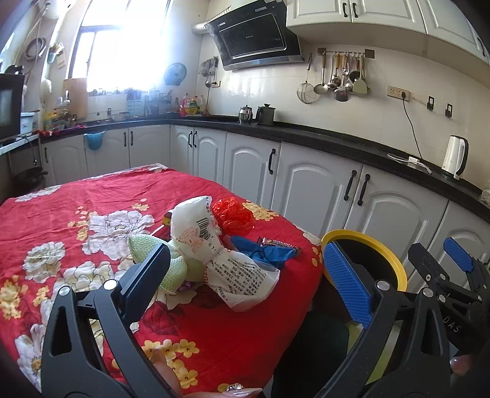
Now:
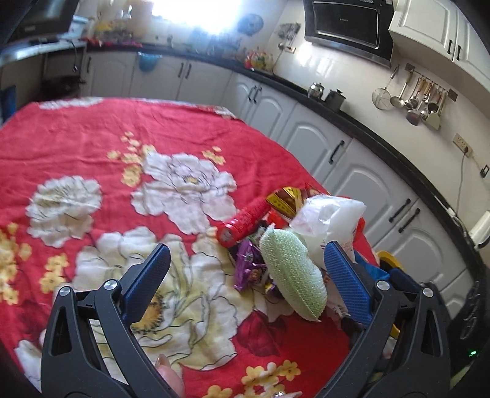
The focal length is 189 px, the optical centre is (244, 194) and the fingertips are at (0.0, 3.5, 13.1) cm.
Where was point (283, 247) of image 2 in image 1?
[137, 245]
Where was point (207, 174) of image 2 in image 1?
[132, 220]
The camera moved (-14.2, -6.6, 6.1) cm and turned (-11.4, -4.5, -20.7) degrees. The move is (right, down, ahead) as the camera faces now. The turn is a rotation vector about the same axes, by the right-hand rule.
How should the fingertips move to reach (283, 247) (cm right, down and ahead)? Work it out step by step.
In image 1: (137, 245)
Lens distortion: too large to triangulate
Depth by eye ≈ 13.2 cm
Right of the camera = (x − centre x) × depth / focal length = (283 − 244) × 13.2 / 189 = 2.7 cm
Down from the camera = (y − centre y) × depth / focal length = (247 − 194) × 13.2 / 189 = 3.7 cm
Offset = (right, down, depth) − fingertips = (2.7, 3.7, 13.2) − (0.0, 3.5, 13.1) = (2.7, 0.2, 0.1) cm
Would the fingertips close on that exact spot? maybe
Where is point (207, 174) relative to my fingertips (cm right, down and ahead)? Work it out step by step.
In image 1: (132, 220)
Lens distortion: too large to triangulate
Depth by eye ≈ 30.3 cm
Right of the camera ≈ -6.2 cm
Down from the camera ≈ -3.2 cm
Offset = (right, down, depth) − fingertips = (-6.2, -3.2, 30.3) − (0.0, 3.5, 13.1) = (-6.2, -6.7, 17.2) cm
Would the fingertips close on that exact spot? no
